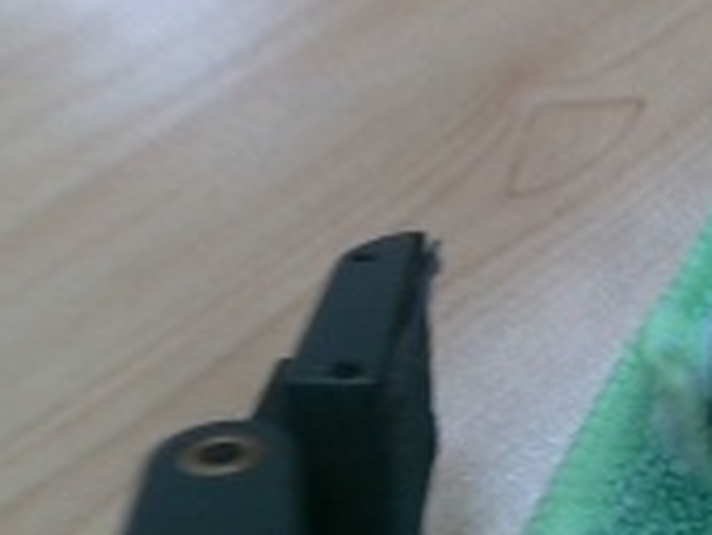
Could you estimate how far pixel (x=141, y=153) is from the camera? Roughly 17.4 cm.
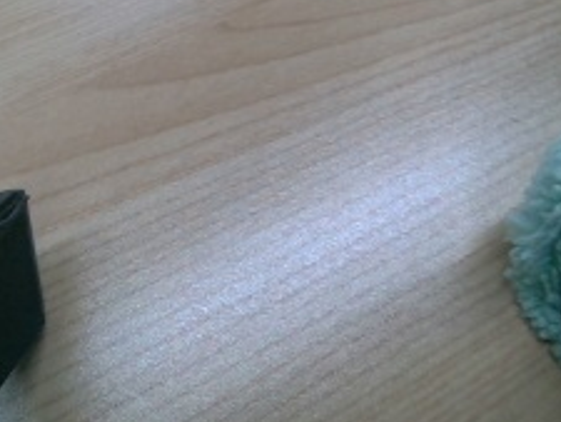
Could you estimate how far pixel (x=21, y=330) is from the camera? Roughly 7.8 cm.
